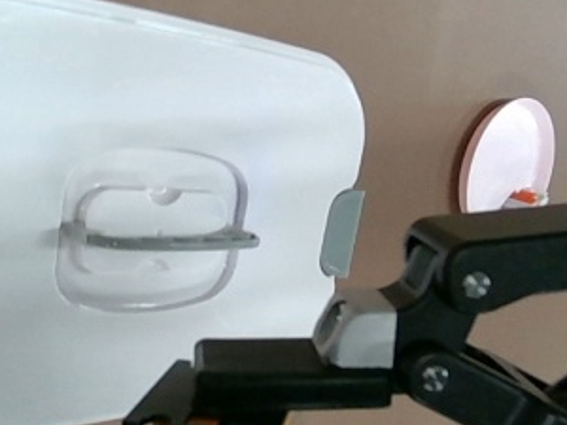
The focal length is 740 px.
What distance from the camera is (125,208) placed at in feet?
1.327

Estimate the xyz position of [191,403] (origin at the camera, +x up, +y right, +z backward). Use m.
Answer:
(-0.037, -0.018, -0.140)

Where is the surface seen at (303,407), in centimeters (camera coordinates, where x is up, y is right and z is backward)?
(-3.9, 0.4, -14.8)

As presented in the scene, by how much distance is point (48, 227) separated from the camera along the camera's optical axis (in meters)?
0.376

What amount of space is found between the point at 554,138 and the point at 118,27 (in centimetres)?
72.4

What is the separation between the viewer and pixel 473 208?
0.897m

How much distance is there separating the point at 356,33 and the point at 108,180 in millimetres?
381

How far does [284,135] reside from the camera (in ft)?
1.526

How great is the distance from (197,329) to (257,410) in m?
0.323

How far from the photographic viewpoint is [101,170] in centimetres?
38.9

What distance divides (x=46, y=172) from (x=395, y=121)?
0.473 meters

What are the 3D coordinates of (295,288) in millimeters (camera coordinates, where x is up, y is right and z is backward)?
(-52, 8, -506)

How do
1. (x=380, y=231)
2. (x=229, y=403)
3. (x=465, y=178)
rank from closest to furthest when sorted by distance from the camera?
(x=229, y=403)
(x=380, y=231)
(x=465, y=178)

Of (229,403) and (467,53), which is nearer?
(229,403)

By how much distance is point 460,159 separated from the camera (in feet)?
2.824

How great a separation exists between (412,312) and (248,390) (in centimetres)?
3.9

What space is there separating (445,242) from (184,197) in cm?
28.5

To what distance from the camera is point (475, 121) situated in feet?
2.832

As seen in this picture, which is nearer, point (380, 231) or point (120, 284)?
point (120, 284)

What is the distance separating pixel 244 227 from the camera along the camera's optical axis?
46.4 cm

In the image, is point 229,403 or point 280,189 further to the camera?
point 280,189

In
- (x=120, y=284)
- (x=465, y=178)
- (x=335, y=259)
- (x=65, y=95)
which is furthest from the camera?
(x=465, y=178)

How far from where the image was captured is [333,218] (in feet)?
1.675
